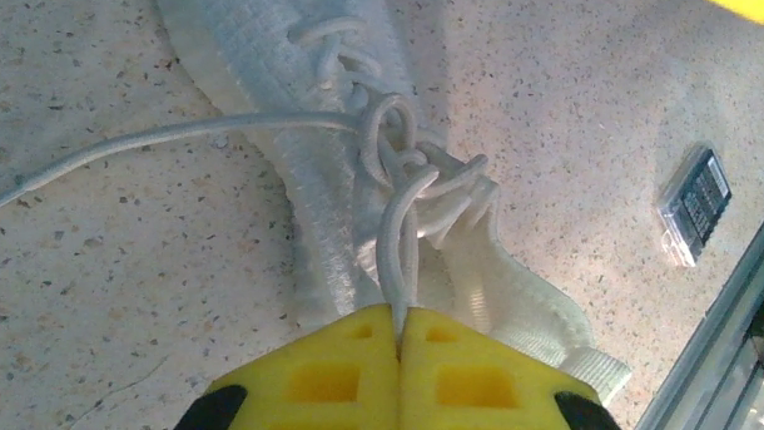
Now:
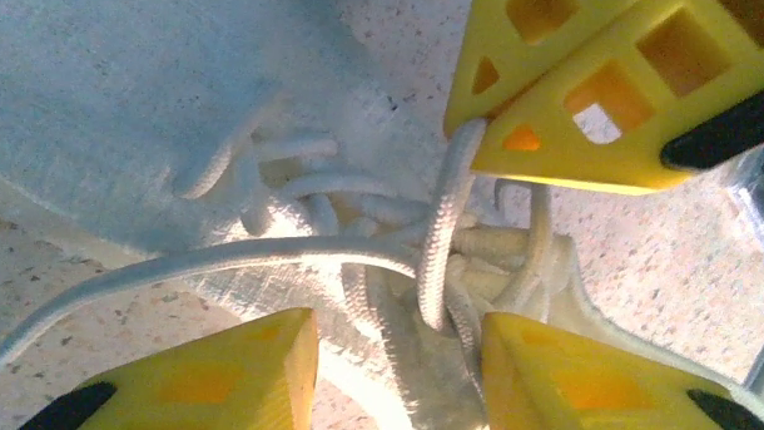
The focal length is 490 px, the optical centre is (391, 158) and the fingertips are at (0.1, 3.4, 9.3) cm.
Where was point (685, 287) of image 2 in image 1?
[623, 280]
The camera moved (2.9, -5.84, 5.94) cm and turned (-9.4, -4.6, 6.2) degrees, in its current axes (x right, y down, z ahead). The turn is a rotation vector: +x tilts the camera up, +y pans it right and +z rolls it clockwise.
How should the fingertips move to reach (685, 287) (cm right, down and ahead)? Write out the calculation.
In image 1: (623, 280)
Lens distortion: small
With the camera's turn undone = (623, 280) rotated by (9.4, 4.6, -6.2) degrees = (675, 173)
Shift in y = 173 − 287 = -114 px
Pixels from centre = 173 − 158 = 15 px
Depth = (focal length × move down − pixels from centre × move ahead) ÷ shift = (490 × (-5.84) − 15 × 5.94) ÷ (-114) = (-2861.6 − 89.1) ÷ (-114) = -2950.7 ÷ (-114) = 25.9 cm
Right of the camera ≈ 15.8 cm
Down from the camera ≈ 6.9 cm
Offset = (right, down, depth) − fingertips = (15.8, 6.9, 25.9) − (0.1, 3.4, 9.3) = (15.7, 3.5, 16.6) cm
Would the fingertips close on that exact spot? no
